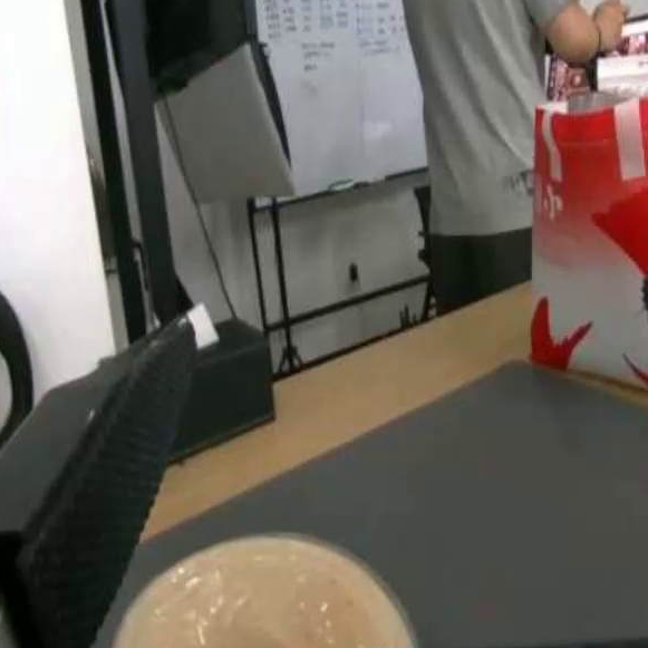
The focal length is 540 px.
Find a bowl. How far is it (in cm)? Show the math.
Position in the image: (267, 601)
Edge pixels: (137, 597), (389, 597)
Size in pixels = 389 − 137 = 252 px
True size ≈ 17.2 cm
Depth = focal length × true size / size in pixels = 540 × 17.2 / 252 = 36.9 cm
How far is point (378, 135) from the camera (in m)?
3.026
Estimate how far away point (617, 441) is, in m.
0.611
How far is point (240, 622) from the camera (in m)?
0.379
